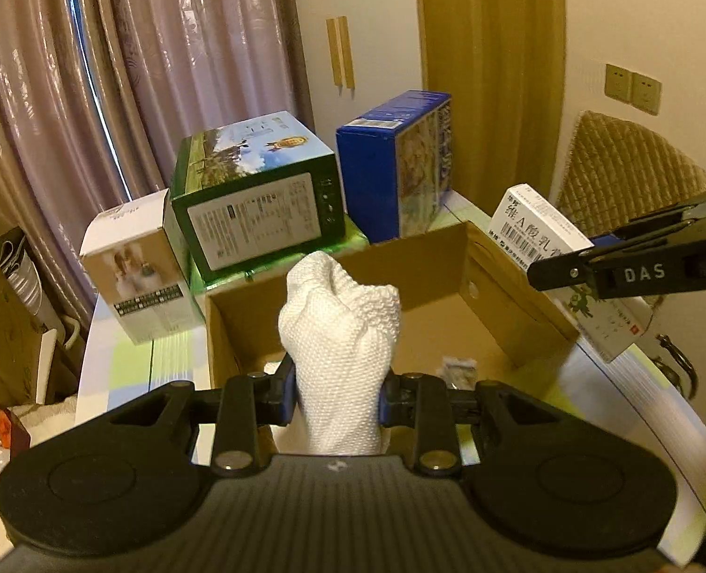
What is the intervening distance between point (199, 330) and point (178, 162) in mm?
257

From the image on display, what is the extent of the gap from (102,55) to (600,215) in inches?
66.17

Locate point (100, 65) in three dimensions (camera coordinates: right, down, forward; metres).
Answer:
(-0.891, -0.783, 0.808)

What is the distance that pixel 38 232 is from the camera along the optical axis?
3.287ft

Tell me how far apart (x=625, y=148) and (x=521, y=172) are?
0.326 m

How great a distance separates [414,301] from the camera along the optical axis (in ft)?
1.592

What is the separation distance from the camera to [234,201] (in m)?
0.379

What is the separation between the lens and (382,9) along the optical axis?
0.596m

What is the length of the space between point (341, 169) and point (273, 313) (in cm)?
23.7

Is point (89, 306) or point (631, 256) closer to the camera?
point (631, 256)

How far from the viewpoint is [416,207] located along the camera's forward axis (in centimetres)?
55.9

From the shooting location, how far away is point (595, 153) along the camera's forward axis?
704 millimetres

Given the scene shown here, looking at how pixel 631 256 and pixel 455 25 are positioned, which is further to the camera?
pixel 455 25

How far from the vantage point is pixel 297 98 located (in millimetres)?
1278

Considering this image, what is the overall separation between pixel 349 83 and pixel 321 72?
246 millimetres

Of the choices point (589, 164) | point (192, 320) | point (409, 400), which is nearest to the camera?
point (409, 400)

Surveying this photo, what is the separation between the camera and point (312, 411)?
115 millimetres

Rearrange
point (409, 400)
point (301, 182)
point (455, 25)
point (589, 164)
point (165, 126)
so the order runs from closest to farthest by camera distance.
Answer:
point (409, 400) < point (301, 182) < point (455, 25) < point (589, 164) < point (165, 126)

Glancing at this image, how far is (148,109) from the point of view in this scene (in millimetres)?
1036

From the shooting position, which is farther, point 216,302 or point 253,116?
point 253,116

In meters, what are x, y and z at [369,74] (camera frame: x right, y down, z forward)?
(0.049, -0.548, 0.786)

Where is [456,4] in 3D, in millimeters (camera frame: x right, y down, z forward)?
(219, -566, 513)

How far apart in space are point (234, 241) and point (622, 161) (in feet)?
2.931
